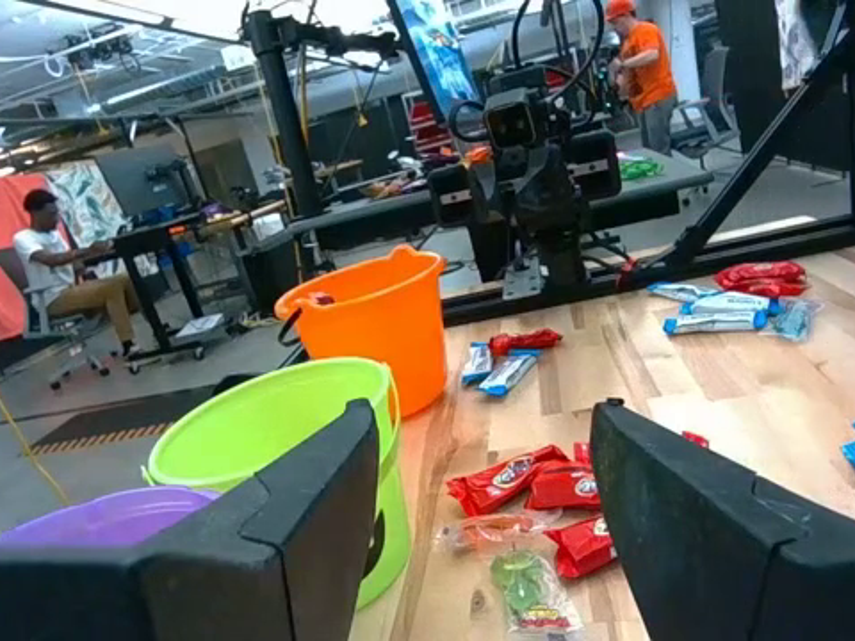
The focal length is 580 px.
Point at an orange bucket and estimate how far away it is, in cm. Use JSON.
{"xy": [380, 323], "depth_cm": 49.4}
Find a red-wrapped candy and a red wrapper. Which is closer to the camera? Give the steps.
Red-wrapped candy: pixel (561, 483), depth: about 37.0 cm
Red wrapper: pixel (585, 552), depth: about 31.5 cm
Depths: 31.5 < 37.0
Closer to the camera: red wrapper
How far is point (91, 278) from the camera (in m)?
4.340
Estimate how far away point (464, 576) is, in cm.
34.1
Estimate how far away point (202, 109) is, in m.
5.200
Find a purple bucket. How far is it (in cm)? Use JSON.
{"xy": [122, 517], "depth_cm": 25.0}
